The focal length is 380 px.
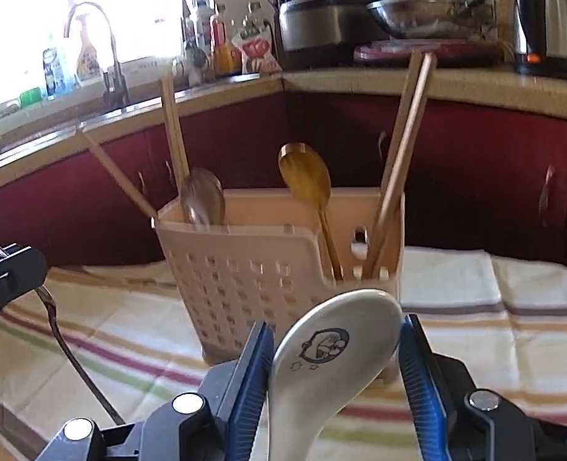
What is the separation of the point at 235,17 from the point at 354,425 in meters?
1.303

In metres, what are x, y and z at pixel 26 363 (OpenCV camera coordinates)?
(-0.316, 0.155, 0.362)

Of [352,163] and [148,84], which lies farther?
[148,84]

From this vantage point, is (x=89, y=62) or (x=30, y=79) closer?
(x=30, y=79)

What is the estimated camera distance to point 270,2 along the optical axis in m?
1.155

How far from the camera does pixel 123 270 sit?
585 millimetres

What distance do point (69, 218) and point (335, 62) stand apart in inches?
30.53

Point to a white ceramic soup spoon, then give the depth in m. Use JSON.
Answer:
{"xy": [325, 370], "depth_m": 0.112}

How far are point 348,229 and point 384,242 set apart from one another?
0.033 meters

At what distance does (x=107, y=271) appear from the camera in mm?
573

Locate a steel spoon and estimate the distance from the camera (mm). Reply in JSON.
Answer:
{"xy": [201, 199], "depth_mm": 300}

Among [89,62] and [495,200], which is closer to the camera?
[495,200]

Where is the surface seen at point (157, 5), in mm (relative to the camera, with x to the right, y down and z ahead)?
(-527, -878, 1257)

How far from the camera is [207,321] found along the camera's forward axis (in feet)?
1.027

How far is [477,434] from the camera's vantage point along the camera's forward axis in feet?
0.206

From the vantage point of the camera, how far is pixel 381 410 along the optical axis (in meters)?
0.260

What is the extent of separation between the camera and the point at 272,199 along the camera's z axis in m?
0.297

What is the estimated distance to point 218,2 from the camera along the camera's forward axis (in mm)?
1305

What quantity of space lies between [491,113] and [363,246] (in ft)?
1.318

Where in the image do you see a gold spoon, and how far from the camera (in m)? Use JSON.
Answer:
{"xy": [305, 177], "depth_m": 0.265}
